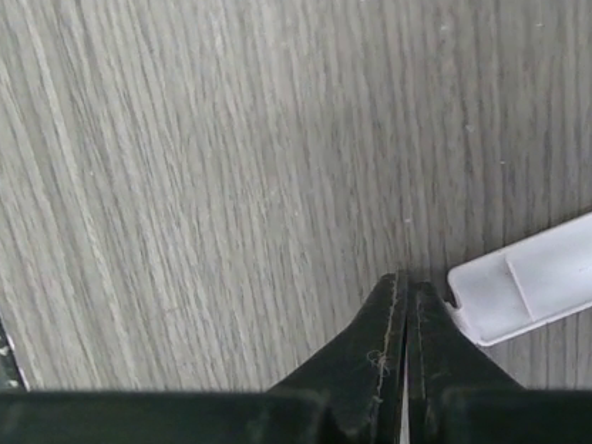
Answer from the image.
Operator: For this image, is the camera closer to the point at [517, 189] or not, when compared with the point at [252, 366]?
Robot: Yes
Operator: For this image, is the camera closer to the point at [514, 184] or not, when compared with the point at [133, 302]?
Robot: Yes
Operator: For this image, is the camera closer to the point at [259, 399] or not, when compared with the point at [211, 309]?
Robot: Yes
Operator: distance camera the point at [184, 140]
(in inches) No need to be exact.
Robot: About 6 inches
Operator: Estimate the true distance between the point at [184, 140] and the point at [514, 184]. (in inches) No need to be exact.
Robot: About 3 inches
